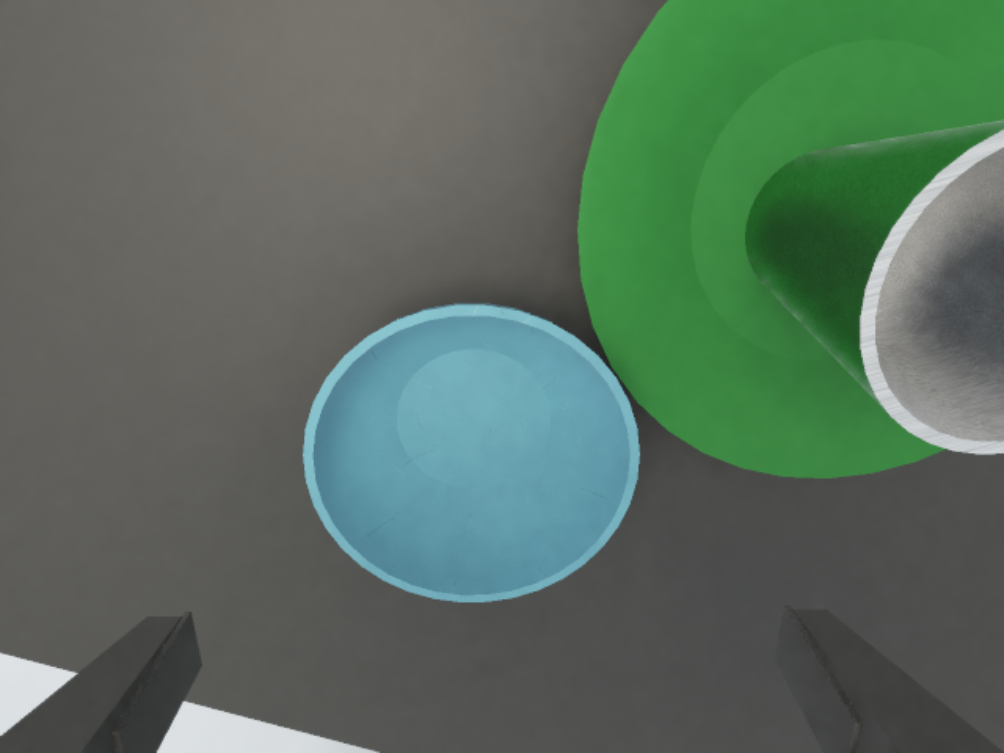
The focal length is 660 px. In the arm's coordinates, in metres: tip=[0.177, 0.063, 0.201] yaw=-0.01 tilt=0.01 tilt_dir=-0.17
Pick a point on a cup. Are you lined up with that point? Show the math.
Cup: pixel (929, 287)
Where the gripper would land: (486, 397)
Gap right in the image ≈ 0.128 m
Gap up in the image ≈ 0.046 m
Image right, in the arm's axes = (cos(yaw), sin(yaw)) = (cos(-0.01), sin(-0.01)) = (1.000, -0.010)
Image up, in the arm's axes = (-sin(yaw), cos(yaw)) = (0.010, 1.000)
Move = gap right × image right + gap up × image up = 0.128 × (1.000, -0.010) + 0.046 × (0.010, 1.000) = (0.128, 0.045) m
Target = tip + move = (0.177, 0.063) + (0.128, 0.045) = (0.305, 0.108) m
Distance to move = √(0.128² + 0.045²) = 0.136 m
Lined up (within 0.02 m)? 0.136 ≥ 0.02, so no
